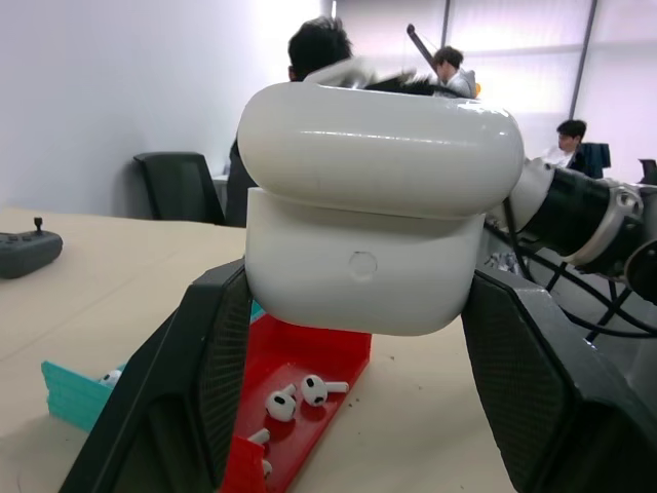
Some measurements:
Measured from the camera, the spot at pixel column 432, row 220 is 8 cm away.
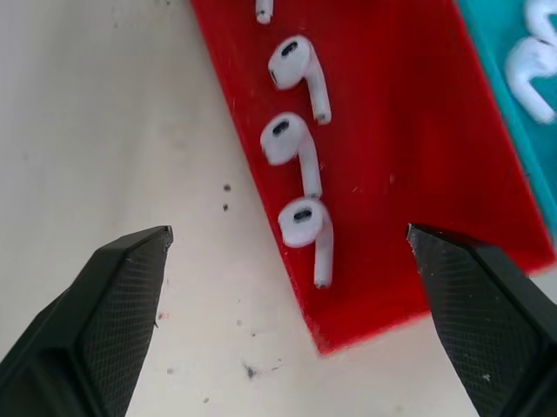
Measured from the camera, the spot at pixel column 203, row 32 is 15 cm away.
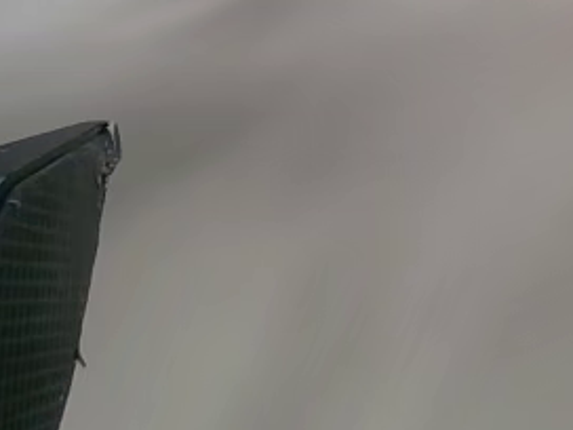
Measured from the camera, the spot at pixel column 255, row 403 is 19 cm away.
